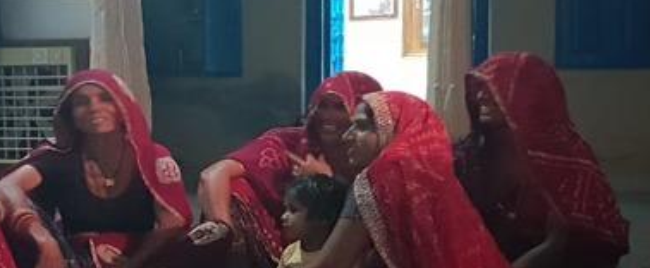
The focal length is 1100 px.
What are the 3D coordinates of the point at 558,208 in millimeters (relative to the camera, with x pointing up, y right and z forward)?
(-259, 789, 3848)

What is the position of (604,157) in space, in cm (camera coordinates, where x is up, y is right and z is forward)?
(-17, 189, 777)

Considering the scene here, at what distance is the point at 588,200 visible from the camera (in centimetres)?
387

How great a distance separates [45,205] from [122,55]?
1382 mm

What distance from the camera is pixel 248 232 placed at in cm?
395

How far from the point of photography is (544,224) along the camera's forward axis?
13.0 feet

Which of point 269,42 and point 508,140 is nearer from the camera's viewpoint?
point 508,140

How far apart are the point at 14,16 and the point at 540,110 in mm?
3140

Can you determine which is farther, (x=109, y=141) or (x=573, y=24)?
(x=573, y=24)

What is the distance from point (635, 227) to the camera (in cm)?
614

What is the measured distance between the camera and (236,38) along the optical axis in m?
8.02

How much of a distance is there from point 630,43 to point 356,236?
16.4ft

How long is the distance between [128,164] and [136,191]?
0.35ft

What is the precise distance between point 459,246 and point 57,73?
3308mm

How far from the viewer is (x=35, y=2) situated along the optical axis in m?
5.83

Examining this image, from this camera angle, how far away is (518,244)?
4.02 meters

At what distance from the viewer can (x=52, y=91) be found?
18.9 feet

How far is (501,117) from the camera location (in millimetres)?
3906

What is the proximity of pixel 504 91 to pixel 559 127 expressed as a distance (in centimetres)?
23

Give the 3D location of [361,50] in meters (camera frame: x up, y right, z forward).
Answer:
(0.92, 0.39, 12.33)

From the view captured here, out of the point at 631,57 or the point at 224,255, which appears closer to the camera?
the point at 224,255
